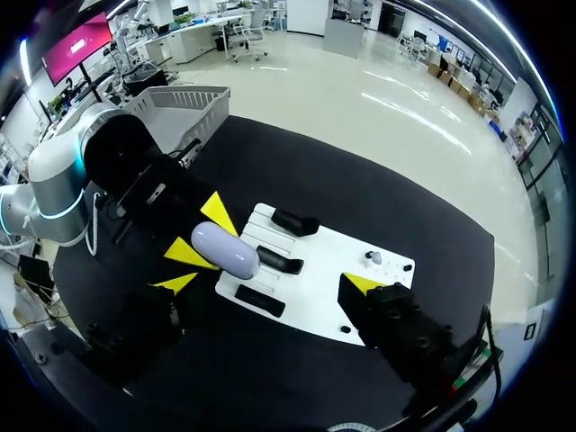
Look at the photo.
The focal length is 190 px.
**The surface at (343, 53) or the case at (225, 252), farther from camera?
[A] the surface at (343, 53)
[B] the case at (225, 252)**
[A] the surface at (343, 53)

**Estimate how far the surface at (234, 166) lies from the surface at (337, 306) in the physical scene.
[A] 11.7 inches
[B] 19.2 inches
[C] 7.1 inches
[D] 31.6 inches**
[A] 11.7 inches

**Depth estimate for the surface at (234, 166), please.
[A] 7.9 inches
[B] 13.8 inches**
[B] 13.8 inches

**Which is nearer to the camera, would you say: the surface at (344, 74) or the surface at (269, 260)?
[A] the surface at (344, 74)
[B] the surface at (269, 260)**
[B] the surface at (269, 260)

**what depth is the surface at (308, 103) at
[A] 106.7 inches
[B] 66.4 inches**
[B] 66.4 inches

**How far off is the surface at (337, 306) from whoever took this picture?
[A] 2.6 inches
[B] 9.4 inches
[C] 4.0 inches
[D] 6.2 inches**
[B] 9.4 inches

